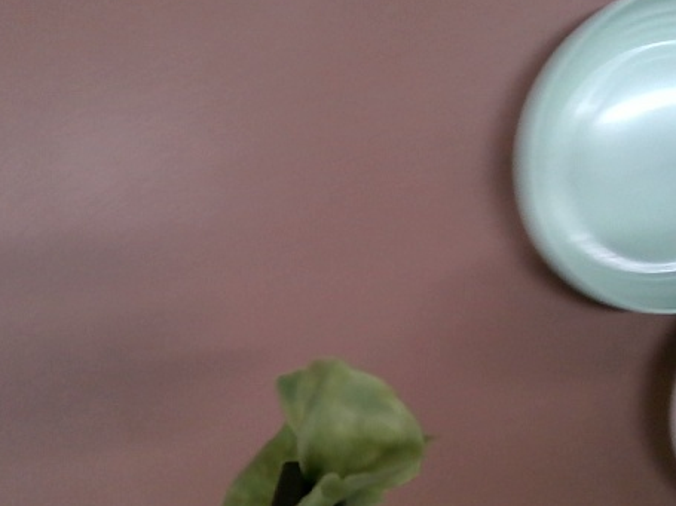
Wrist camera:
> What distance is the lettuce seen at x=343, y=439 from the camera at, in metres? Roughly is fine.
0.14
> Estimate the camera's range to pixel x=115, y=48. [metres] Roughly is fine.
0.38
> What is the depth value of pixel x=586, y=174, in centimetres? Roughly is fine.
37
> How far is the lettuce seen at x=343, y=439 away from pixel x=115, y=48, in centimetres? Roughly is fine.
33
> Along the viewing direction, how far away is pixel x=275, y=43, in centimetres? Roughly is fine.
37
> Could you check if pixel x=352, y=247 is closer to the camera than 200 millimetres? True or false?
false
